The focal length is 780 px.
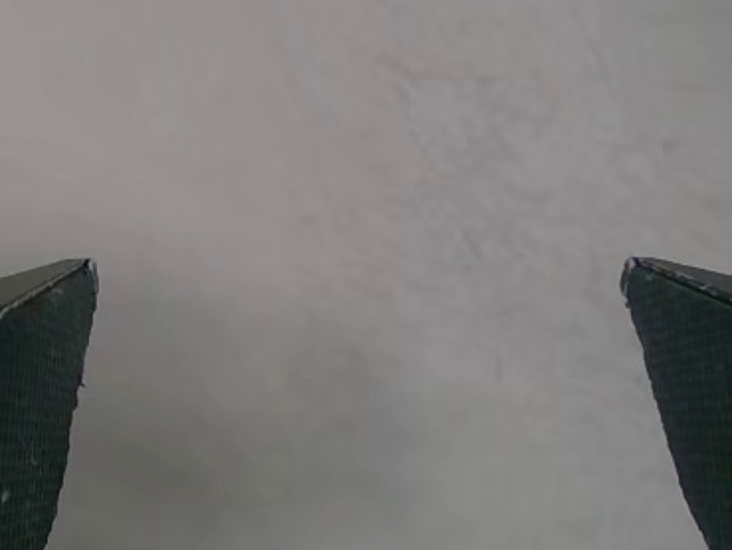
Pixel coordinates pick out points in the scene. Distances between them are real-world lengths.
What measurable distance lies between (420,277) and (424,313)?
0.46 inches

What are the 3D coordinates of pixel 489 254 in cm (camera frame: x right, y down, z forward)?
(3.6, -0.6, 23.5)

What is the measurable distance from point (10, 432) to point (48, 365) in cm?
1.2

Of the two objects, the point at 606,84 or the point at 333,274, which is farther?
the point at 606,84

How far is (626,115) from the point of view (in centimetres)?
28.5

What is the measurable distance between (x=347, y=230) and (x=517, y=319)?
54 mm

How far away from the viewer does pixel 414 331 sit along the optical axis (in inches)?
8.39

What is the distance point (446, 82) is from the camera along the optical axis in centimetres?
27.3

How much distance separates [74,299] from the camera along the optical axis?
9.3 cm

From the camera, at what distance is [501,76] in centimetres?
28.2

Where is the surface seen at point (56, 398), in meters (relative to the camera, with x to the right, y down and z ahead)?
(-0.035, 0.014, 0.086)

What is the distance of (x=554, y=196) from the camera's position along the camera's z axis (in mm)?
254

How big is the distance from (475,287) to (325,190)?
52mm

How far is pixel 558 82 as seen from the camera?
28.7 centimetres

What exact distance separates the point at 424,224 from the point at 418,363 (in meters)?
0.05

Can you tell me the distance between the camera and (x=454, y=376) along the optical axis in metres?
0.21

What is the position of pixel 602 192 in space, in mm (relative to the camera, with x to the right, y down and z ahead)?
(76, -27, 260)

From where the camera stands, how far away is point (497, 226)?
242 millimetres

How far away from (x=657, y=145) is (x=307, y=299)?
14.6 centimetres
